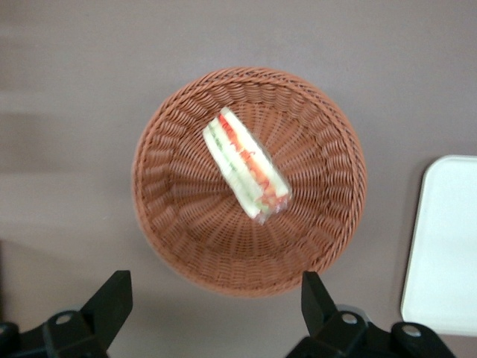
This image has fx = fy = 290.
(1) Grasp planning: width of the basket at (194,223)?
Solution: 28.6 centimetres
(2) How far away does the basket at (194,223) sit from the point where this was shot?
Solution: 41.3 centimetres
